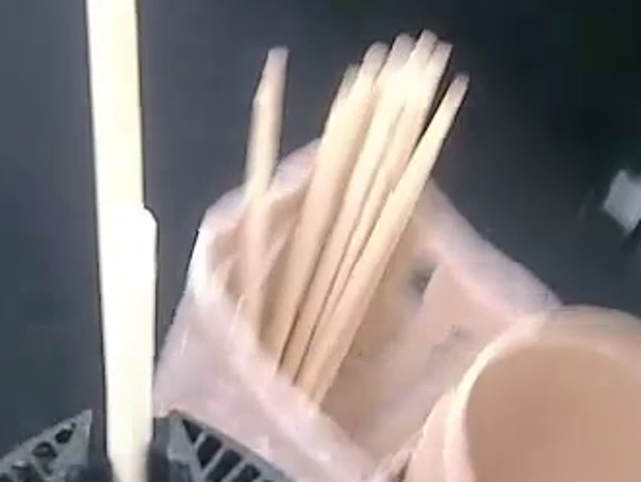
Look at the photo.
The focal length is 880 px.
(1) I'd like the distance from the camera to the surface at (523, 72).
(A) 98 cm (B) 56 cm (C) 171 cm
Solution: B
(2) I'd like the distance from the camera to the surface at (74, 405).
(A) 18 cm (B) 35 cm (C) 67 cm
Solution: B
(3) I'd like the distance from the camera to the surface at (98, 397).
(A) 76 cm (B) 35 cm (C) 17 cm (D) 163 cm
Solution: B
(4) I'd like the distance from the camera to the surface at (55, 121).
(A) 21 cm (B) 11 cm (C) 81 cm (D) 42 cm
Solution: D
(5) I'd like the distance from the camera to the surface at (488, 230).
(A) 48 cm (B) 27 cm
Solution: A
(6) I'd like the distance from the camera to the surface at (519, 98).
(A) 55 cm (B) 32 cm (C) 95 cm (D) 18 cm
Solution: A
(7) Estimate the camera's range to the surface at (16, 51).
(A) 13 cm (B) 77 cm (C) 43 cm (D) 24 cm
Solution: C
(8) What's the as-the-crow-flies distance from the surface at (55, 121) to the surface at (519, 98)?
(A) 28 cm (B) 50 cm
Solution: A
